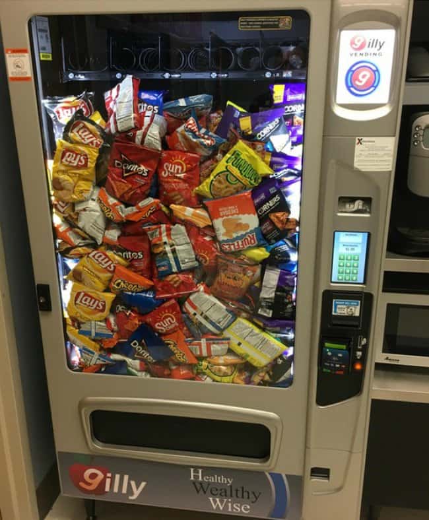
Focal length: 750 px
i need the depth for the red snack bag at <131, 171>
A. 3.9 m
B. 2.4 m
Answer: B.
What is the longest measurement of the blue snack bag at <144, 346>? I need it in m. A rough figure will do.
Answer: 0.2 m.
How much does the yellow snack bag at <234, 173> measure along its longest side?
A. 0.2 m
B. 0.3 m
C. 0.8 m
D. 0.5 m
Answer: A.
